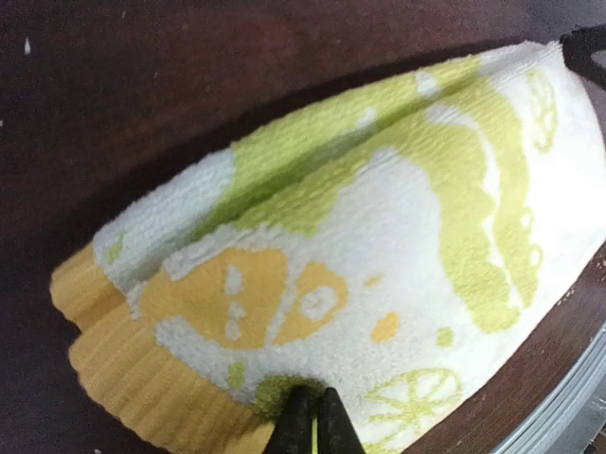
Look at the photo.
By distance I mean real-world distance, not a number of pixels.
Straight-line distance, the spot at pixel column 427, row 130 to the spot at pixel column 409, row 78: 17 millimeters.
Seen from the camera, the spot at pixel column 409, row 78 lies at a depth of 82 millimeters.
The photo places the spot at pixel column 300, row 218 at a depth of 75 millimeters.
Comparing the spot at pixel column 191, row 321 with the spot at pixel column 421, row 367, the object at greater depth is the spot at pixel column 421, row 367.
